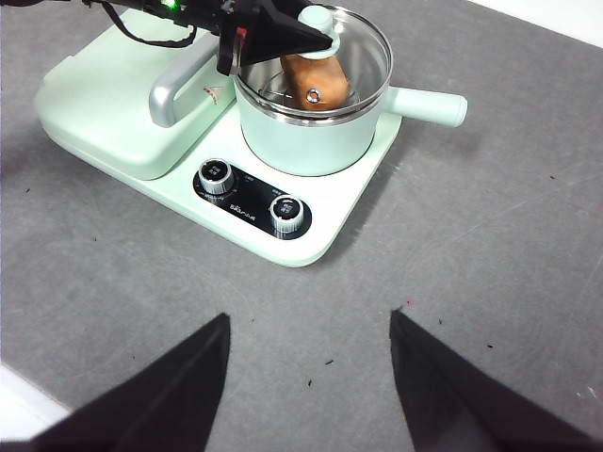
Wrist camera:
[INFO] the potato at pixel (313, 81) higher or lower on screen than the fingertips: higher
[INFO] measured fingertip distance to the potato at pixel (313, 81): 33.5 cm
